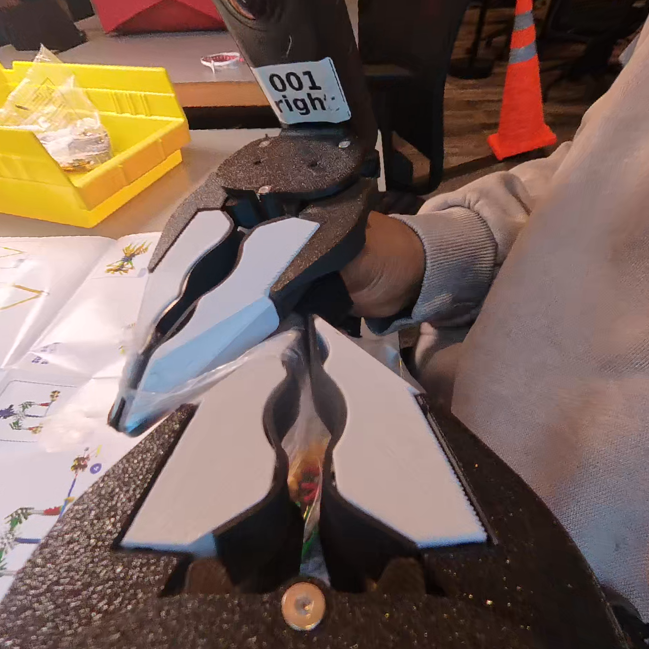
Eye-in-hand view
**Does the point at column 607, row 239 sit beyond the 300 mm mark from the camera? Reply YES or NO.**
NO

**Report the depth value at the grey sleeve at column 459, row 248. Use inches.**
approximately 9.3 in

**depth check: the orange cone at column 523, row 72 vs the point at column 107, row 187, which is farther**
the orange cone at column 523, row 72

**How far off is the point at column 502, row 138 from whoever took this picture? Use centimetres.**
approximately 226.0 cm

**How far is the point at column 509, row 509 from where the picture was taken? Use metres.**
approximately 0.067 m

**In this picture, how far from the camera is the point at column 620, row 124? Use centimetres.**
approximately 17.9 cm

